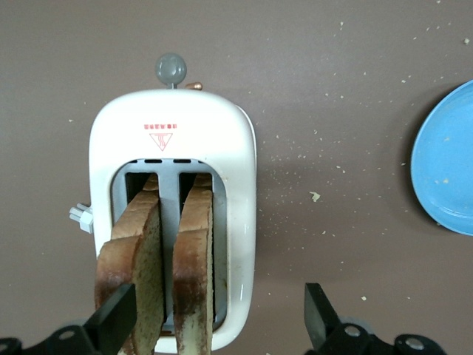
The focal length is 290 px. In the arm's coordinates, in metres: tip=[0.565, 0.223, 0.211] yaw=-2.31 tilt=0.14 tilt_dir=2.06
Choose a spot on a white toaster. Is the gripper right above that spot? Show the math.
White toaster: pixel (222, 126)
Where the gripper would land: (228, 246)
Gap right in the picture ≈ -0.002 m
Gap up in the picture ≈ 0.090 m
Picture right, in the arm's axes = (cos(yaw), sin(yaw)) = (cos(-2.31), sin(-2.31)) = (-0.674, -0.739)
Picture up, in the arm's axes = (-sin(yaw), cos(yaw)) = (0.739, -0.674)
Move = gap right × picture right + gap up × picture up = -0.002 × (-0.674, -0.739) + 0.090 × (0.739, -0.674) = (0.068, -0.059) m
Goal = tip + move = (0.565, 0.223) + (0.068, -0.059) = (0.633, 0.164) m
Length of the move = √(0.068² + (-0.059)²) = 0.090 m
Lined up (within 0.02 m)? 0.090 ≥ 0.02, so no
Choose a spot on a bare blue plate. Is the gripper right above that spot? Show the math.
Bare blue plate: pixel (451, 163)
Where the gripper would land: (228, 246)
Gap right in the picture ≈ 0.268 m
Gap up in the picture ≈ 0.035 m
Picture right, in the arm's axes = (cos(yaw), sin(yaw)) = (cos(-2.31), sin(-2.31)) = (-0.674, -0.739)
Picture up, in the arm's axes = (-sin(yaw), cos(yaw)) = (0.739, -0.674)
Move = gap right × picture right + gap up × picture up = 0.268 × (-0.674, -0.739) + 0.035 × (0.739, -0.674) = (-0.155, -0.222) m
Goal = tip + move = (0.565, 0.223) + (-0.155, -0.222) = (0.410, 0.001) m
Length of the move = √((-0.155)² + (-0.222)²) = 0.271 m
Lined up (within 0.02 m)? 0.271 ≥ 0.02, so no
